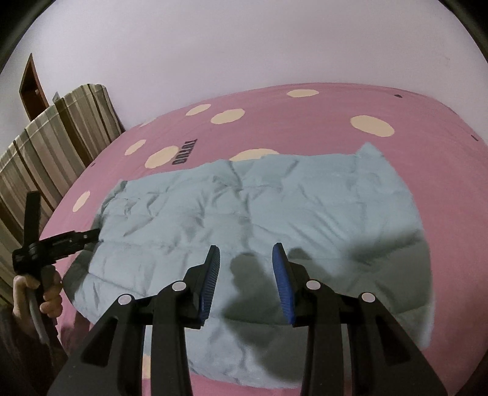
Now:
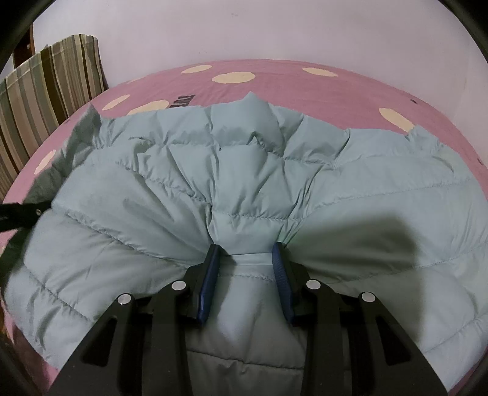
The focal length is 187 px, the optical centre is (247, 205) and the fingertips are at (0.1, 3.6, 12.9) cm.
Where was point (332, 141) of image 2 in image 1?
[281, 172]
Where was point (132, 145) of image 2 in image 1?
[146, 198]
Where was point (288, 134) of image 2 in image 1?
[240, 176]
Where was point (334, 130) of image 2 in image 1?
[285, 162]
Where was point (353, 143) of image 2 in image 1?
[298, 170]
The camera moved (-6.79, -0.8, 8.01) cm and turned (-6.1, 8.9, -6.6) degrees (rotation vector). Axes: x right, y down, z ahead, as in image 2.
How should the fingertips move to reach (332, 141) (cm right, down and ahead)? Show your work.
Match in image 1: (281, 172)
Lens distortion: too large to triangulate
Depth ≈ 14.3 cm
Right of the camera ≈ 7.4 cm
Down from the camera ≈ -5.5 cm
From the fingertips = (right, down, depth) - fingertips = (7.4, -5.5, 14.3) - (0.1, 3.6, 12.9) = (7.3, -9.1, 1.4) cm
Between the fingers? no
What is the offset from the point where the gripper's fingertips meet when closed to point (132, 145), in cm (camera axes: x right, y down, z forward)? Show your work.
Match in image 1: (146, 198)
Lens distortion: too large to triangulate
Depth ≈ 13.9 cm
Right of the camera ≈ -10.4 cm
Down from the camera ≈ -5.4 cm
From the fingertips = (right, down, depth) - fingertips = (-10.4, -5.4, 13.9) - (0.1, 3.6, 12.9) = (-10.5, -9.0, 1.0) cm
Between the fingers? no
